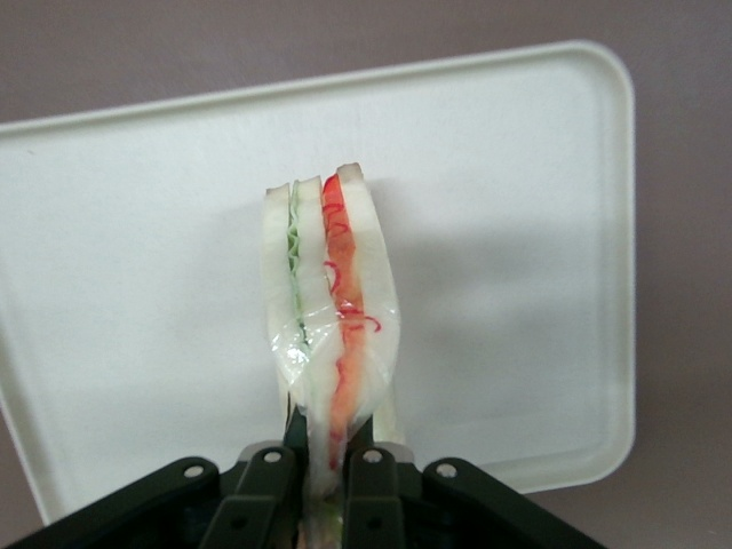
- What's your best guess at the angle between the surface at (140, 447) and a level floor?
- roughly 0 deg
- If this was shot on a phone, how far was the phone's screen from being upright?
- roughly 78 deg
